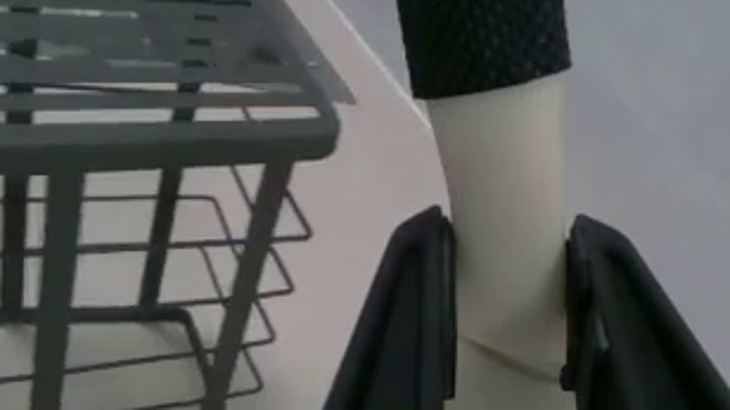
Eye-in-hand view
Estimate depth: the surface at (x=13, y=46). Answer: 296 mm
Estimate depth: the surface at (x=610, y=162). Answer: 686 mm
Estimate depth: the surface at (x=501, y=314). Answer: 119 mm
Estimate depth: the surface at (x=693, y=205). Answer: 600 mm
